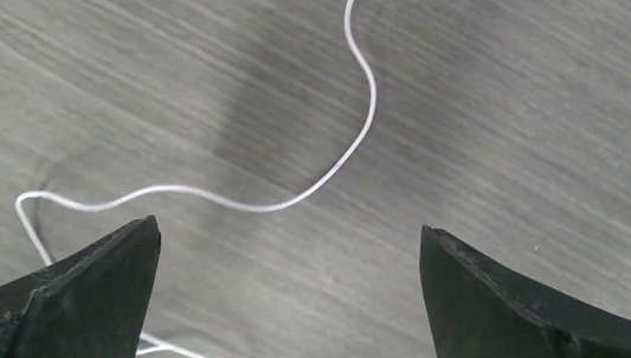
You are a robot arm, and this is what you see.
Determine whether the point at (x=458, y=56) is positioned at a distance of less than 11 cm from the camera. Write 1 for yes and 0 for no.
0
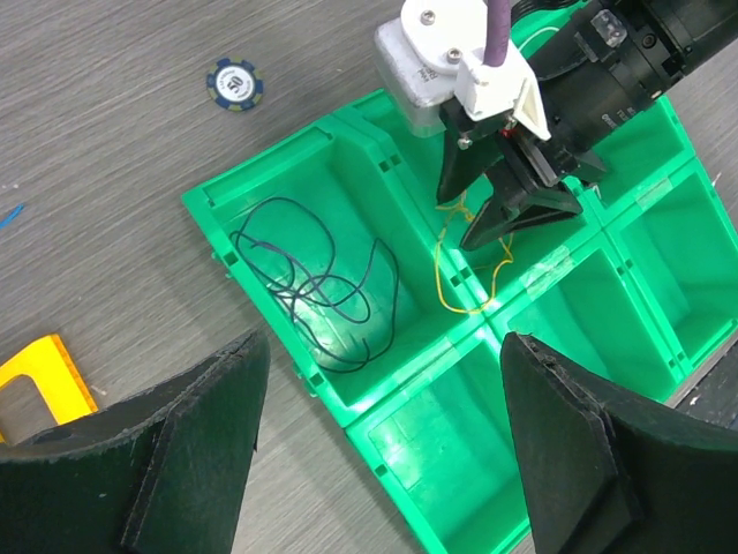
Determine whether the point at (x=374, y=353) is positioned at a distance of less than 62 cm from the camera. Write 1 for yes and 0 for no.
1
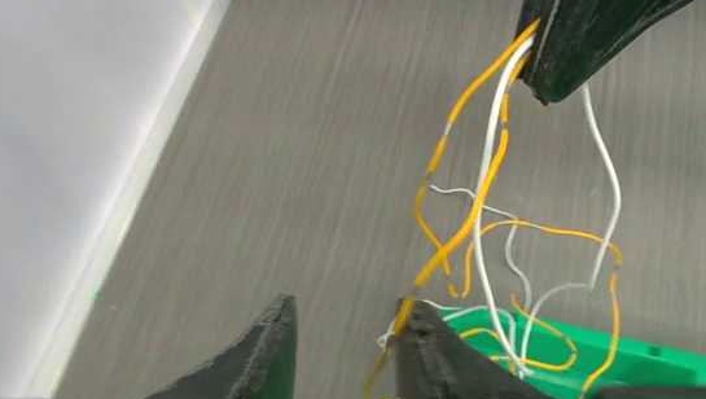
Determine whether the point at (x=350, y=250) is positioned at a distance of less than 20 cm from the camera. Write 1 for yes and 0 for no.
0
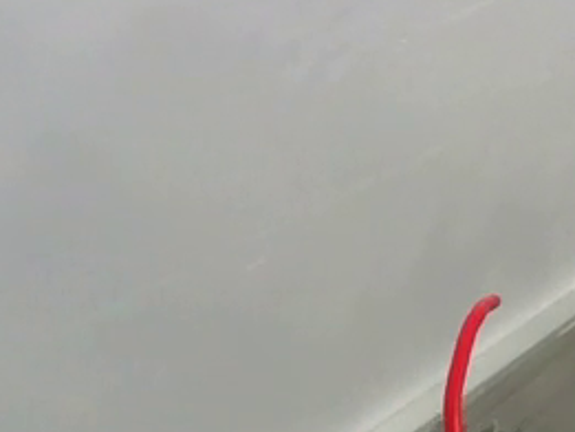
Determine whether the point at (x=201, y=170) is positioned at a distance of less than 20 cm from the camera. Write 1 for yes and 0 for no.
0
